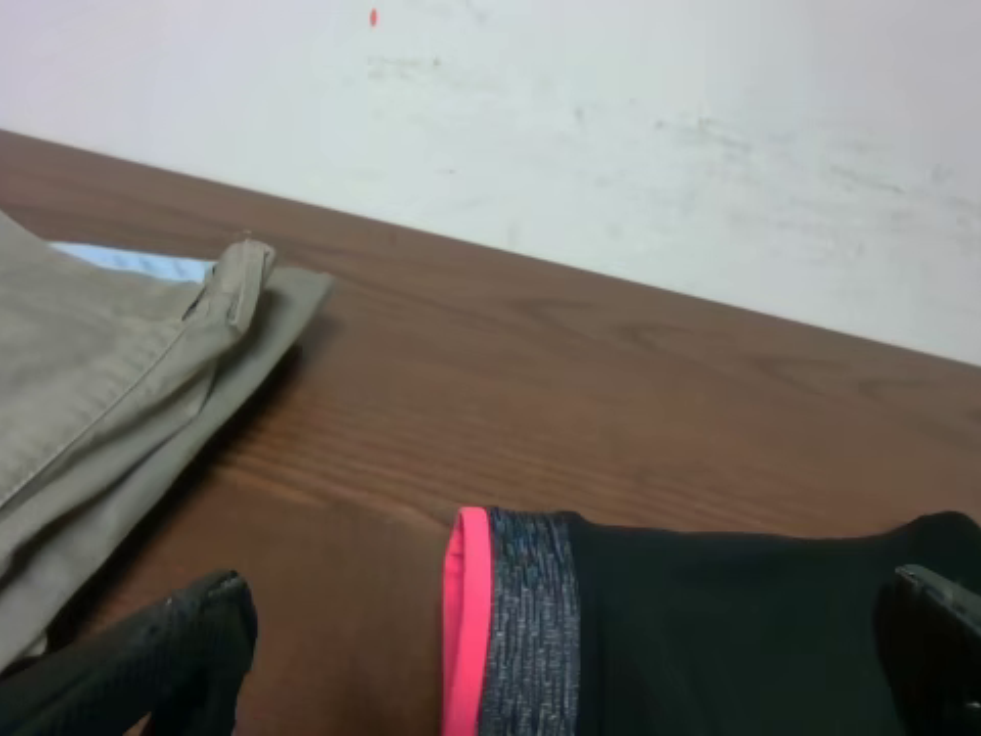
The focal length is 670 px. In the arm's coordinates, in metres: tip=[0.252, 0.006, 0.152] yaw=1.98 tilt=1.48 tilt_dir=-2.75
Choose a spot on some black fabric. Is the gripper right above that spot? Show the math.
Black fabric: pixel (730, 651)
Going straight down, the gripper lands: below the image
Error right in the image ≈ 0.113 m
Error up in the image ≈ 0.121 m
Image right, in the arm's axes = (cos(yaw), sin(yaw)) = (cos(1.98), sin(1.98)) = (-0.398, 0.917)
Image up, in the arm's axes = (-sin(yaw), cos(yaw)) = (-0.917, -0.398)
Move = error right × image right + error up × image up = 0.113 × (-0.398, 0.917) + 0.121 × (-0.917, -0.398) = (-0.156, 0.055) m
New position = tip + move = (0.252, 0.006) + (-0.156, 0.055) = (0.096, 0.061) m
Distance to move = √((-0.156)² + 0.055²) = 0.165 m
Lined up (within 0.02 m)? 0.165 ≥ 0.02, so no
